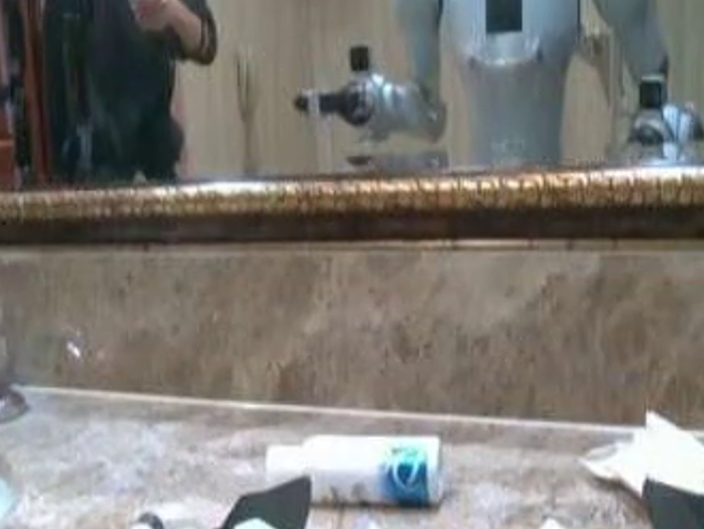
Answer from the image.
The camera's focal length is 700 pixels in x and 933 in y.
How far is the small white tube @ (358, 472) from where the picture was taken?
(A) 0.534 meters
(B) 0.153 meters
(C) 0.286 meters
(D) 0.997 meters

A

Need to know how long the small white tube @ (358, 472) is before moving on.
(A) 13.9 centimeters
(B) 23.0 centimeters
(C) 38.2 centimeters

A

